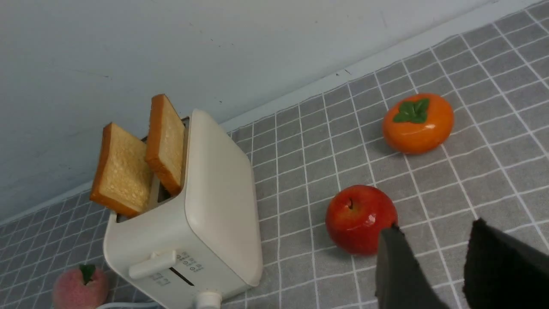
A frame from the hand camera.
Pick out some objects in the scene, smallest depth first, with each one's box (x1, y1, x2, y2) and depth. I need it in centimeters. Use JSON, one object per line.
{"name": "white toaster", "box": [103, 110, 263, 309], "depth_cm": 40.8}
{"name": "red apple", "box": [326, 185, 398, 255], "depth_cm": 41.4}
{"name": "bread slice", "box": [145, 94, 186, 196], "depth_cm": 41.7}
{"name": "bread slice", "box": [90, 123, 153, 218], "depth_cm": 44.5}
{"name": "orange persimmon", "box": [383, 93, 454, 154], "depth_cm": 47.6}

